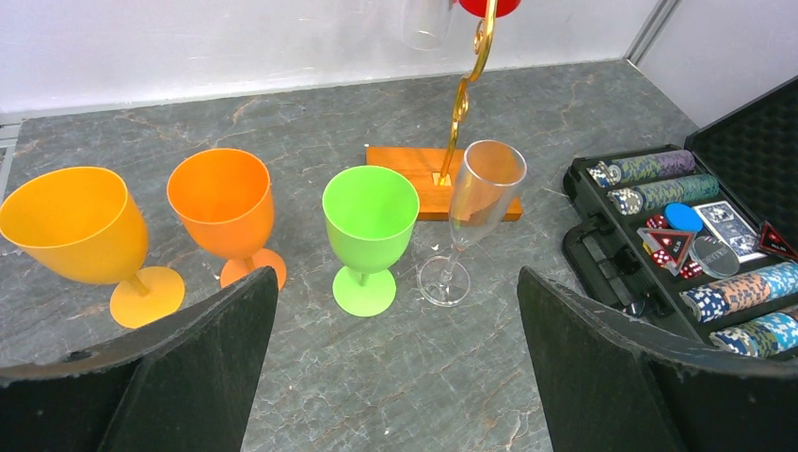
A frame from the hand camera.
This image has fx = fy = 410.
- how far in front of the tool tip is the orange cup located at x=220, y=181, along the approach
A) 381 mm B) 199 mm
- B)
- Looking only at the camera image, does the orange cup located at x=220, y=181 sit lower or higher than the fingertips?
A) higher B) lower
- A)
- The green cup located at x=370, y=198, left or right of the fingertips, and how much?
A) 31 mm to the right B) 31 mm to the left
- B)
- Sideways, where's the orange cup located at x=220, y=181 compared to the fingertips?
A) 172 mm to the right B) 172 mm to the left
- B)
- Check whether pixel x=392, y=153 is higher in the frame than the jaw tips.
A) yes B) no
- A)
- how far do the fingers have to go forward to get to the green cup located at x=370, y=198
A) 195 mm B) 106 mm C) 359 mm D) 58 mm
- A)
